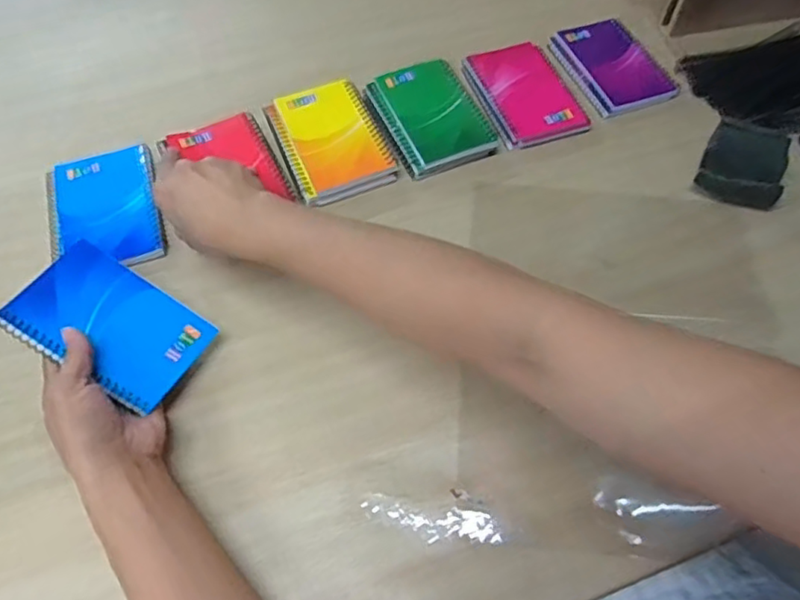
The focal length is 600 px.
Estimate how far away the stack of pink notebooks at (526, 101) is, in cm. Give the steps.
Opposite edges: (463, 60), (589, 128)
Real size ≈ 14.9 cm
Size in the image = √((589 - 463)² + (128 - 60)²) = 143 px
Depth = focal length · real size / size in the image = 600 · 14.9 / 143 = 62.5 cm
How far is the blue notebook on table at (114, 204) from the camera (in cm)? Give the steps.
Opposite edges: (124, 147), (124, 265)
Real size ≈ 10.6 cm
Size in the image = 265 - 147 = 118 px
Depth = focal length · real size / size in the image = 600 · 10.6 / 118 = 53.9 cm
